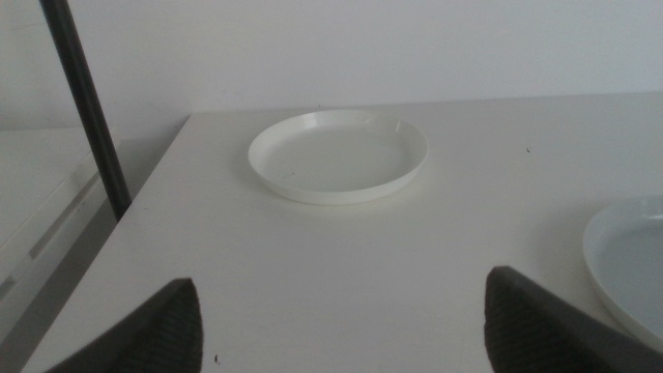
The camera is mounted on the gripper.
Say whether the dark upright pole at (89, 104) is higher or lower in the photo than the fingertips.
higher

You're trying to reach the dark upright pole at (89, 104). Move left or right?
left

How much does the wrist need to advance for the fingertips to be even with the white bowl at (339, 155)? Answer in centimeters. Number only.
39.0

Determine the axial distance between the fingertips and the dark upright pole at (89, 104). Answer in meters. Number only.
0.303

